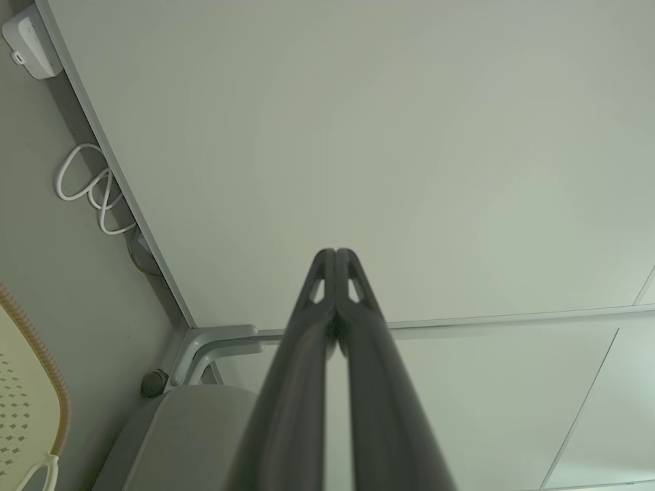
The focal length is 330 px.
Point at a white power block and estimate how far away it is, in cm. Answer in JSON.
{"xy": [25, 33], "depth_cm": 50.0}
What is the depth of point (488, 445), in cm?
119.0
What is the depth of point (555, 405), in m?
1.043
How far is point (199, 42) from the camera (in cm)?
52.2
